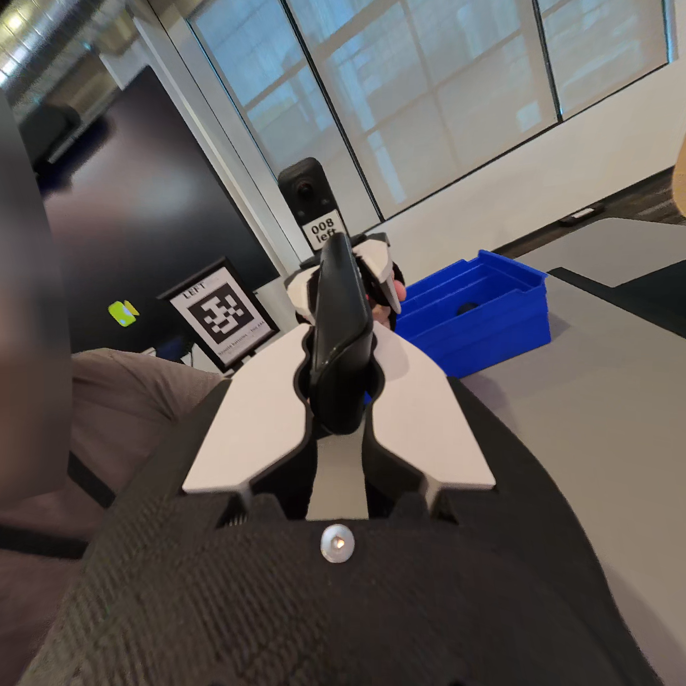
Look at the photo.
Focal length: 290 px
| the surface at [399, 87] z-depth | 2314 mm |
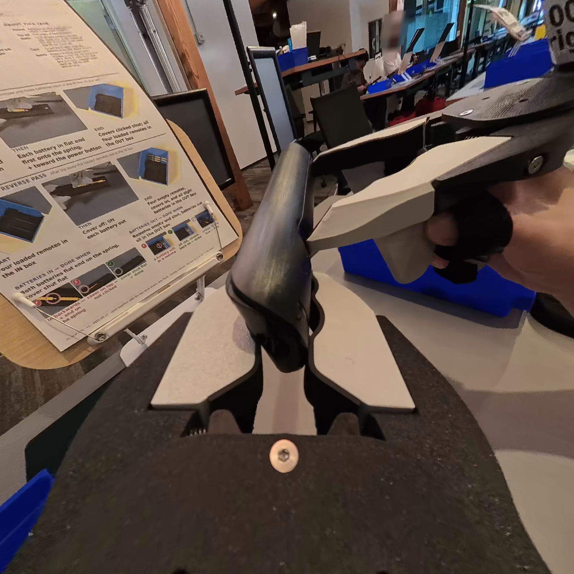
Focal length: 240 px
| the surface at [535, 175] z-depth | 97 mm |
